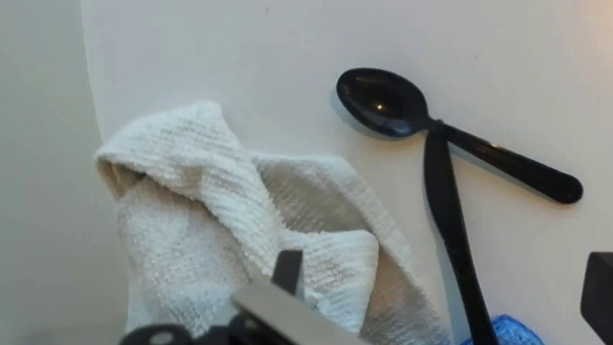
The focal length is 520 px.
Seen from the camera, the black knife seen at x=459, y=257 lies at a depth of 310 mm.
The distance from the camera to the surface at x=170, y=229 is 322 mm.
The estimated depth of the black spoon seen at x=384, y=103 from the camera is 323 mm.
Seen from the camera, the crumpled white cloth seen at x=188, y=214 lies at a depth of 326 mm.
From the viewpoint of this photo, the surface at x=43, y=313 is 385 mm away.
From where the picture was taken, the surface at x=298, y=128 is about 344 mm away.
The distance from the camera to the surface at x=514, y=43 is 302 mm.
